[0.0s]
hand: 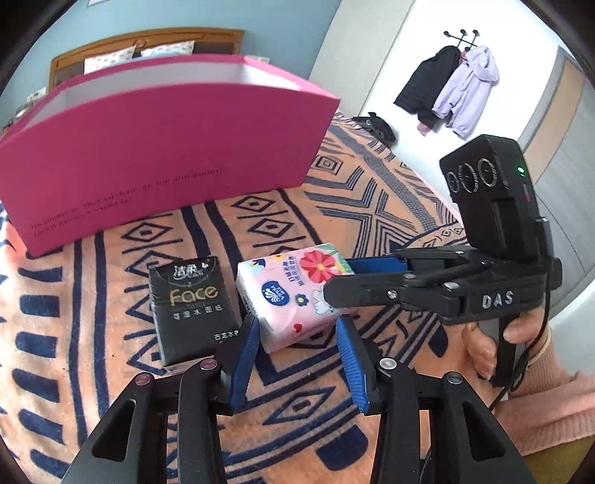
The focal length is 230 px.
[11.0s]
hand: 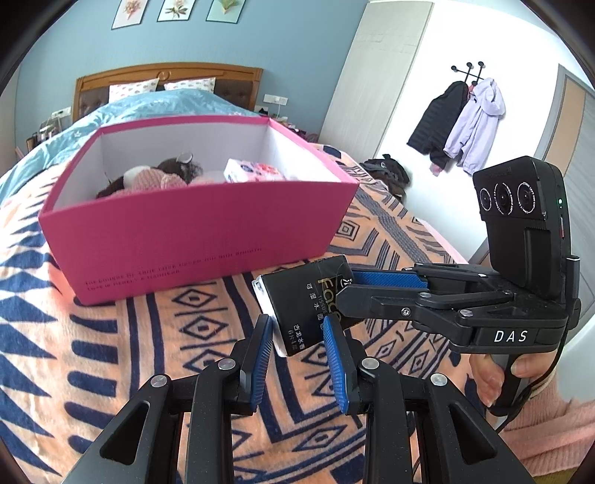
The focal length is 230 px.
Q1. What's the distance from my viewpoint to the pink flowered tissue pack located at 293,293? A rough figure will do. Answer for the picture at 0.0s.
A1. approximately 12 cm

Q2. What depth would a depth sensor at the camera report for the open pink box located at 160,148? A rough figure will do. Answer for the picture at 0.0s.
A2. approximately 12 cm

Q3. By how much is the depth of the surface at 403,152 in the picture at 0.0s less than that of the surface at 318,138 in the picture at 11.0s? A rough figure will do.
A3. 76 cm

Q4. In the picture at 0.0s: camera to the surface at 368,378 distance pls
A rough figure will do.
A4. approximately 7 cm

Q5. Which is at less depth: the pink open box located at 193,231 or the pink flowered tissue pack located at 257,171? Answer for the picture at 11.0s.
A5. the pink open box

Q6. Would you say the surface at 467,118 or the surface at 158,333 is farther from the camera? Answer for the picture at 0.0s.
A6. the surface at 467,118

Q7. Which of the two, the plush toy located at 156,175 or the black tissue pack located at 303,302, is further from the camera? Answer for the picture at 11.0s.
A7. the plush toy

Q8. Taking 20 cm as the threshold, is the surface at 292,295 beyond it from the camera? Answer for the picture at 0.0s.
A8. no

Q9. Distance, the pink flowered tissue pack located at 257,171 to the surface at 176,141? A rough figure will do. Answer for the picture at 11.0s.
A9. approximately 17 cm

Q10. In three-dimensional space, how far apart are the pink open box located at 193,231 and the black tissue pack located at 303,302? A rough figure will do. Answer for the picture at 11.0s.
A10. approximately 10 cm

